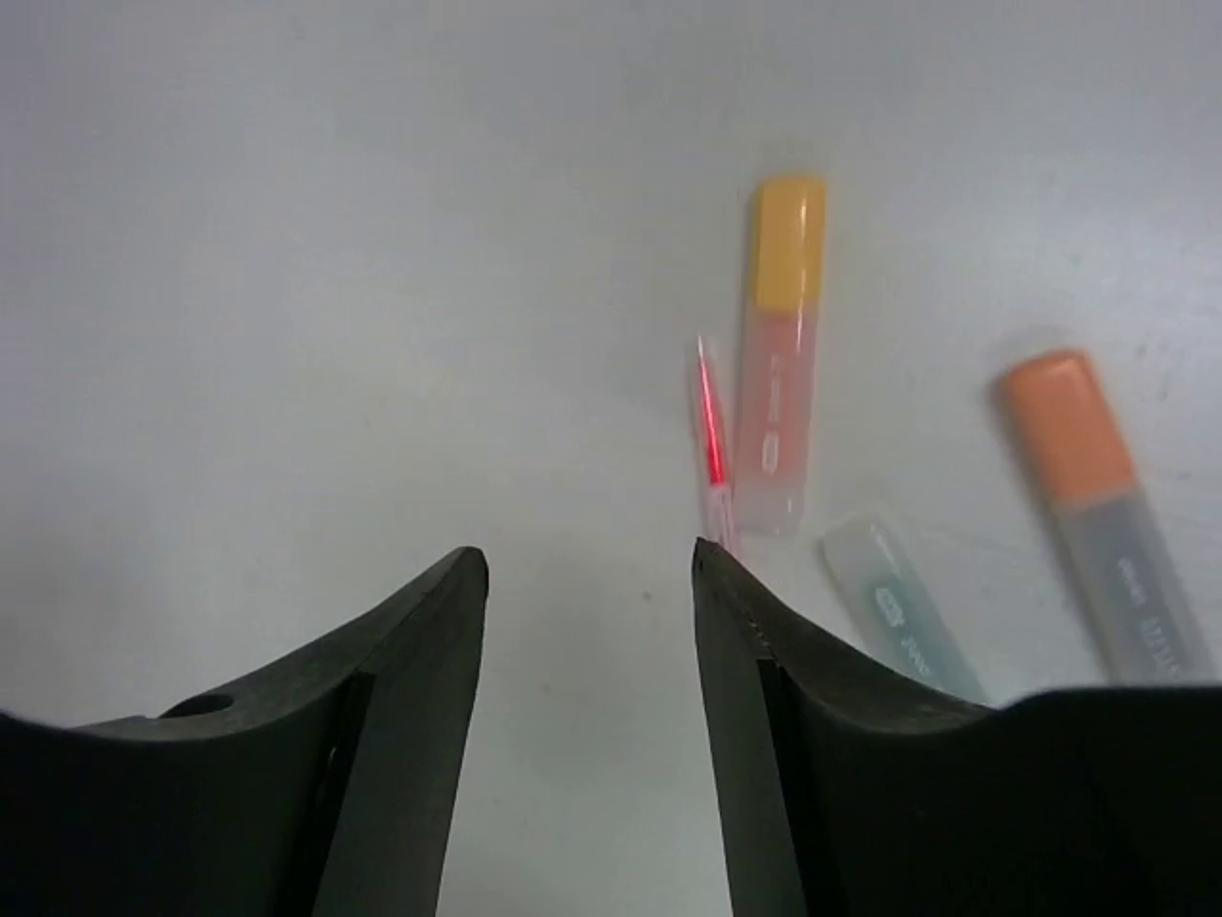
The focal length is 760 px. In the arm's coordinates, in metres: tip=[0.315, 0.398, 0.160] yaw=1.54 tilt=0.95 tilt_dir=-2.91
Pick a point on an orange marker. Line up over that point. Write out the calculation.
Orange marker: pixel (1066, 428)
Where the gripper would land: (720, 527)
Gap right in the image ≈ 0.106 m
Gap up in the image ≈ 0.030 m
Image right, in the arm's axes = (cos(yaw), sin(yaw)) = (cos(1.54), sin(1.54)) = (0.031, 1.000)
Image up, in the arm's axes = (-sin(yaw), cos(yaw)) = (-1.000, 0.031)
Move = gap right * image right + gap up * image up = 0.106 * (0.031, 1.000) + 0.030 * (-1.000, 0.031) = (-0.027, 0.107) m
Target = tip + move = (0.315, 0.398) + (-0.027, 0.107) = (0.288, 0.505) m
Distance to move = sqrt((-0.027)^2 + 0.107^2) = 0.110 m
Lined up before the move (within 0.02 m)? 0.110 >= 0.02, so no
